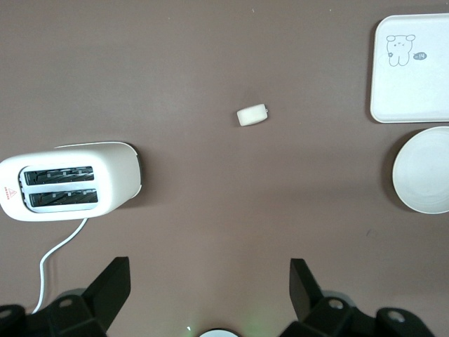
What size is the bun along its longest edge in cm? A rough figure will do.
7 cm
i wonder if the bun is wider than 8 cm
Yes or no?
no
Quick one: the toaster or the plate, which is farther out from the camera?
the plate
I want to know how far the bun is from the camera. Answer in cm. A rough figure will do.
59 cm
